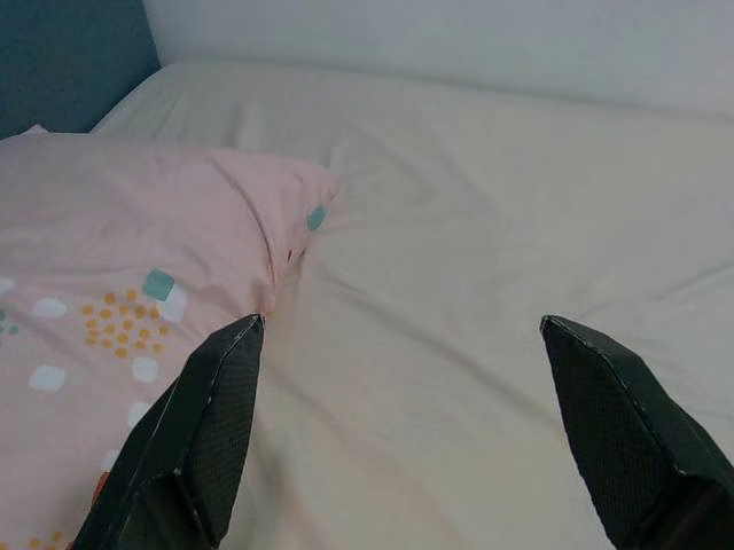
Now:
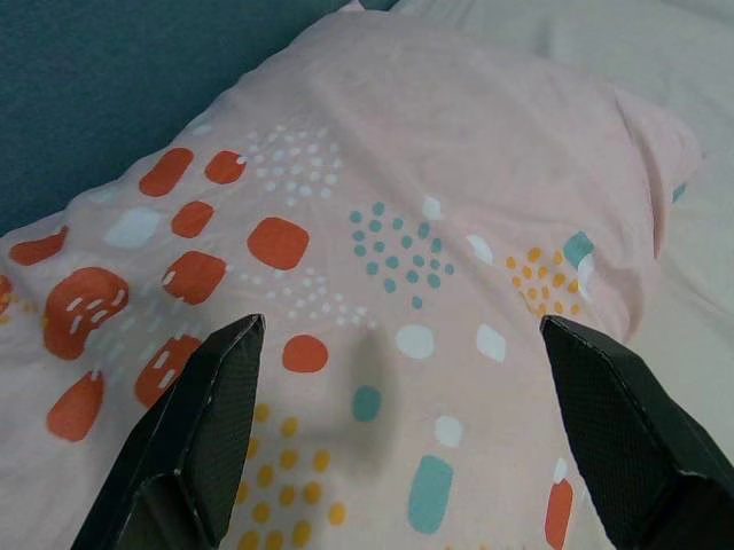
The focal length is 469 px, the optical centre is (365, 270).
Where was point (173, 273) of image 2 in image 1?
out of view
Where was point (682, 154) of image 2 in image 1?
[301, 185]
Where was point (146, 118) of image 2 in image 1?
out of view
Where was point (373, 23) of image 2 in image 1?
[1, 147]
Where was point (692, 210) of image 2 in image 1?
[346, 224]
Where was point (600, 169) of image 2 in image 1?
[191, 216]
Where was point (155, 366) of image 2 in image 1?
out of view
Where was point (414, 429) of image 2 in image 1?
out of view
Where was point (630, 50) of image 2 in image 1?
[306, 113]
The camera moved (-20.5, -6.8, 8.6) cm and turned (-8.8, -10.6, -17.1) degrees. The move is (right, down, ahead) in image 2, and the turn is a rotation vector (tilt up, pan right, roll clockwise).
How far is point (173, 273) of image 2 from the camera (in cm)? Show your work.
Same point in image 1: out of view, so can't triangulate
Depth by eye ≈ 22.0 cm
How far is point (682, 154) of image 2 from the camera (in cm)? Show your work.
Same point in image 1: (301, 185)
Lens distortion: small
Corrected for the turn = (301, 185) rotated by (8.8, 10.6, 17.1) degrees = (426, 106)
Parallax in x = 426 - 682 = -256 px
Pixels from centre = 426 - 365 = 61 px
Depth = (focal length · move right - pixels from centre · move ahead) / parallax = (469 · (-20.5) - 61 · 8.6) / (-256) = (-9614.5 - 524.6) / (-256) = -10139.1 / (-256) = 39.6 cm
